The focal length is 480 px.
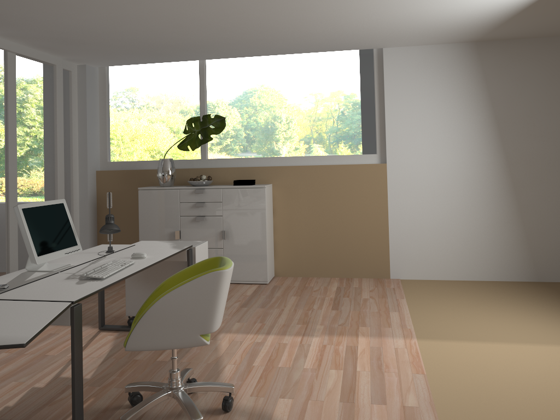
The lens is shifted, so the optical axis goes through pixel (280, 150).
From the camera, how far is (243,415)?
8.39ft

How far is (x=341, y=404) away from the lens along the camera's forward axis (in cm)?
265

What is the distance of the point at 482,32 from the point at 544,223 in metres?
2.15

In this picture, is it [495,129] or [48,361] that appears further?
[495,129]

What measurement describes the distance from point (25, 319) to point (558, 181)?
5.12 m

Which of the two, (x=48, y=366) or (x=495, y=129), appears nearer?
(x=48, y=366)

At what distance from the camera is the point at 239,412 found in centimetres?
259

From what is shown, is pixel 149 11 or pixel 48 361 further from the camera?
pixel 149 11

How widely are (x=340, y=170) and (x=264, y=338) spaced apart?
7.81 ft

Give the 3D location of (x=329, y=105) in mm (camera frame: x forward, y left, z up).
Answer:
(5722, -588, 537)

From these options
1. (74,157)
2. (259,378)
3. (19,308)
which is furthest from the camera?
(74,157)

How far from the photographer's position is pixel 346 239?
5.54 meters

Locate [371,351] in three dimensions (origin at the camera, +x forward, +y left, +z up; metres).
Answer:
(3.37, -0.64, -1.41)

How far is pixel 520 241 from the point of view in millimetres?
5206

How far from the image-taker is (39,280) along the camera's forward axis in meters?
2.78

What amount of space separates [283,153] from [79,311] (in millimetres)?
3669

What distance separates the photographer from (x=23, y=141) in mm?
4985

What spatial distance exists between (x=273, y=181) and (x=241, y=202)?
1.71 feet

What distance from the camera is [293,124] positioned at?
579cm

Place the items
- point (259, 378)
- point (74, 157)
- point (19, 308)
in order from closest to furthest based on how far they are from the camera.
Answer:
point (19, 308)
point (259, 378)
point (74, 157)

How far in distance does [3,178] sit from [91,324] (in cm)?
173

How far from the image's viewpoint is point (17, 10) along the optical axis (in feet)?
12.8

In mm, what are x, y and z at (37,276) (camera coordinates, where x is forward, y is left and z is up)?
(2877, 1450, -756)
